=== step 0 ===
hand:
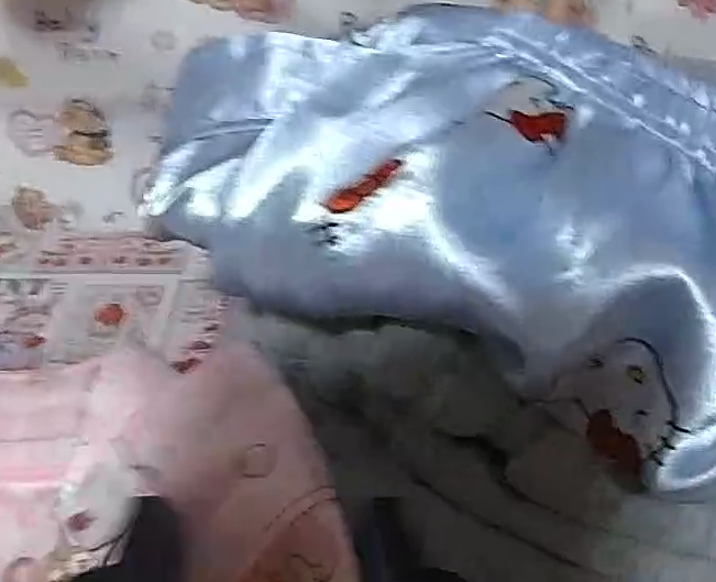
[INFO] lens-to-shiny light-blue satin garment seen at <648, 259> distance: 10.2 cm
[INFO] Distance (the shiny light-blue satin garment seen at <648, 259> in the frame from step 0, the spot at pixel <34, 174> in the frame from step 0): 29.1 cm
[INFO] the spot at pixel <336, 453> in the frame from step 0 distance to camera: 15.6 cm
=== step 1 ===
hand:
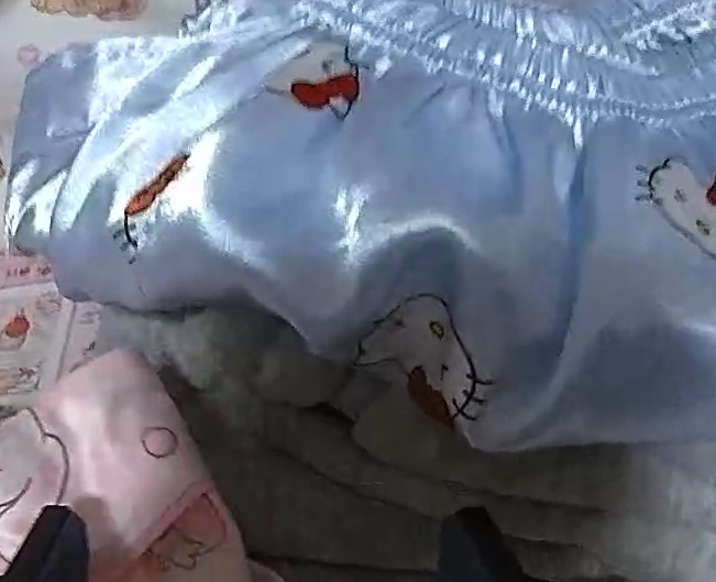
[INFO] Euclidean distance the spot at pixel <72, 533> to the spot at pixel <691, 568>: 12.0 cm
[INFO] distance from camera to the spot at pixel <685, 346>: 9.8 cm
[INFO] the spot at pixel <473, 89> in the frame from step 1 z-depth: 13.0 cm
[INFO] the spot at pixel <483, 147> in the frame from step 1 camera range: 11.6 cm
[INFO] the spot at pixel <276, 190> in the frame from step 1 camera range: 11.6 cm
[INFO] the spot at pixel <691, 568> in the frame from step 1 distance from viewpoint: 12.0 cm
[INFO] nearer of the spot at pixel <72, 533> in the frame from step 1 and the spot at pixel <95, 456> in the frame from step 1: the spot at pixel <72, 533> in the frame from step 1
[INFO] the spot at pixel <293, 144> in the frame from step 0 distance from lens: 14.7 cm
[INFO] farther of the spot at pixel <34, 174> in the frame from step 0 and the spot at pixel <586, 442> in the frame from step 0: the spot at pixel <34, 174> in the frame from step 0
